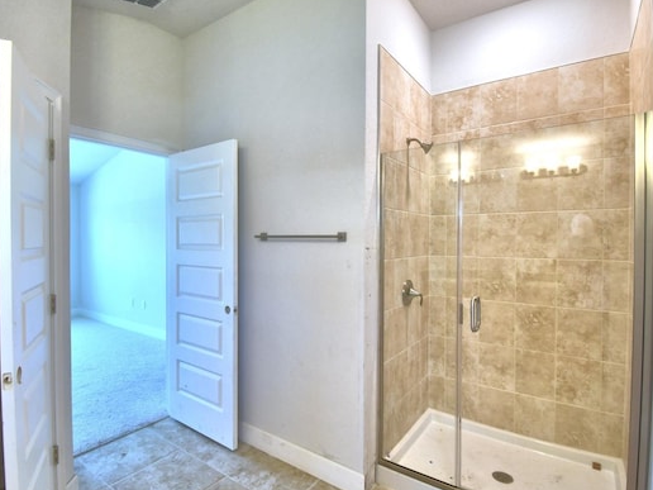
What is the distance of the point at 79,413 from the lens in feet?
8.85

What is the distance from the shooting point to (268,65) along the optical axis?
2263mm

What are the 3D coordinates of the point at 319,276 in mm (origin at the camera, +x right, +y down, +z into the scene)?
(-43, 185, 2060)

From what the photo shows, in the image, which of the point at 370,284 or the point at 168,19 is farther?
the point at 168,19

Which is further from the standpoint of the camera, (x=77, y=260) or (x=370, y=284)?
(x=77, y=260)

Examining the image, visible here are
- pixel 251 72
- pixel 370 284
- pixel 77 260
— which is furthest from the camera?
pixel 77 260

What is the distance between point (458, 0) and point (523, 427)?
9.47 ft

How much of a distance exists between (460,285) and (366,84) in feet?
4.47

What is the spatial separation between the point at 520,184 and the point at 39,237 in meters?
2.68

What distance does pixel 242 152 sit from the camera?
7.87ft

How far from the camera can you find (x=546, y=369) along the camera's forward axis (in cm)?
233

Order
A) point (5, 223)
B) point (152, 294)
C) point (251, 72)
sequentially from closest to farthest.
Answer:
1. point (5, 223)
2. point (251, 72)
3. point (152, 294)

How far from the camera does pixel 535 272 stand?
2.33 metres

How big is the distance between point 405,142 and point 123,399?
3089mm

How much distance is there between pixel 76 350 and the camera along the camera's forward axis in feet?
14.2

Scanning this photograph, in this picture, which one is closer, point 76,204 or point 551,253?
point 551,253

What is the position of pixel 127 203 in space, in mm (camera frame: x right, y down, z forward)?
(-3098, -648, 5401)

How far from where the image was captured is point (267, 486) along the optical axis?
1967 mm

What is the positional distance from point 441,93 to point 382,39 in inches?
33.2

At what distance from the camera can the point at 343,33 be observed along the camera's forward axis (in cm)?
195

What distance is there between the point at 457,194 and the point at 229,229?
1551 mm

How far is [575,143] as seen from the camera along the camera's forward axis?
2.12 m

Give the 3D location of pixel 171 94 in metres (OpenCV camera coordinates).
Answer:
(-1.20, -1.16, 2.70)
